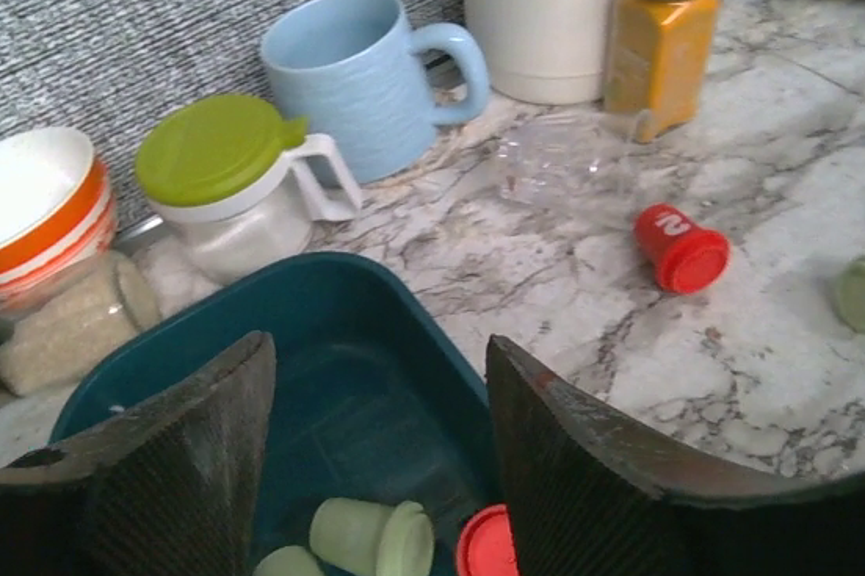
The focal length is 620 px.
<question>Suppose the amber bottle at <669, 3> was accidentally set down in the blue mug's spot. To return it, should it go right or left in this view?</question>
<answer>Right</answer>
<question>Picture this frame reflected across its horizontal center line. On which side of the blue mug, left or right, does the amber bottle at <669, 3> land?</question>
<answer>Right</answer>
